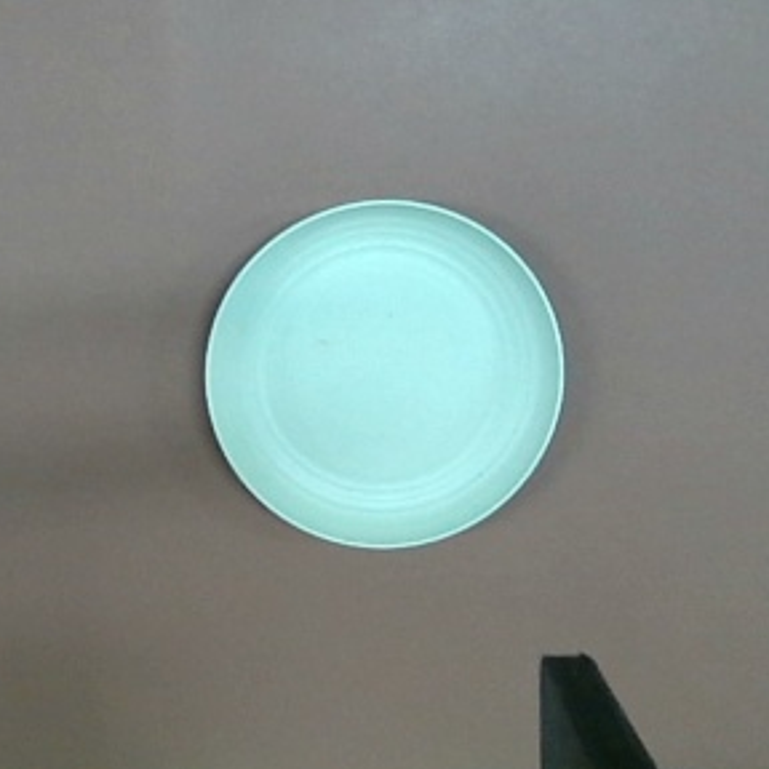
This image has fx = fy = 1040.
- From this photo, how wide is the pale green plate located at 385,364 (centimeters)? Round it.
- 22 cm
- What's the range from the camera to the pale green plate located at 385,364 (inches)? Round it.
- 26 in
